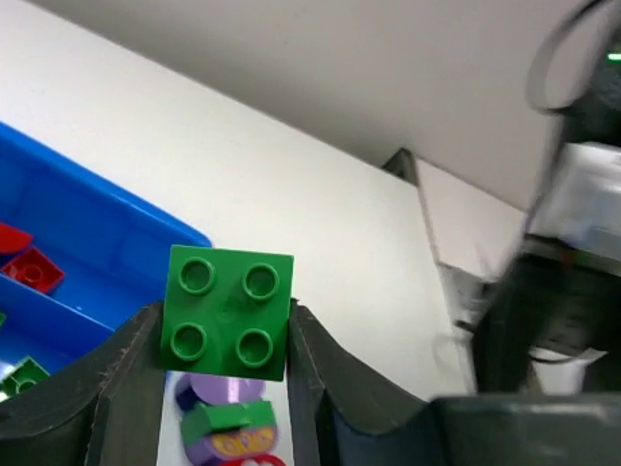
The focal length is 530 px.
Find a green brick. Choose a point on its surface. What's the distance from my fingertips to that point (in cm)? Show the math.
Where the fingertips would meet: pixel (225, 316), depth ≈ 14.9 cm
Green brick: pixel (227, 296), depth ≈ 13.1 cm
Ahead = object depth − fingertip depth = 13.1 − 14.9 = -1.8 cm
Right of the fingertips ≈ 0.1 cm
Down from the fingertips ≈ -0.7 cm
Distance = √(ahead² + right² + down²) = √((-1.8)² + 0.1² + (-0.7)²) = 1.9 cm
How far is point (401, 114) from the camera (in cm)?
73.6
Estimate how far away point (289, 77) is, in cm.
69.6
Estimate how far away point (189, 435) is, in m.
0.375
